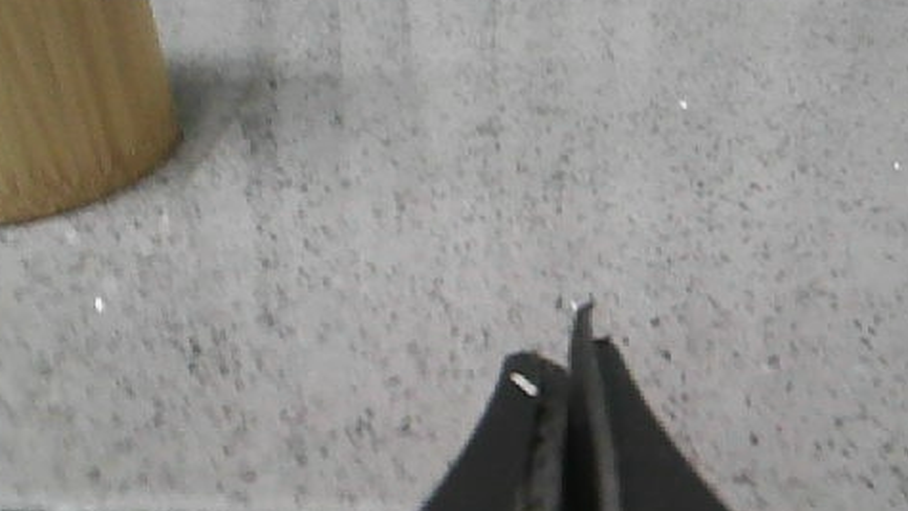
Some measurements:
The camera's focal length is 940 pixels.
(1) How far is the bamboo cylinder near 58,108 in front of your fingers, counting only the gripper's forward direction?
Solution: 5 in
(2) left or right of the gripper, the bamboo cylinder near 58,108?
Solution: Left
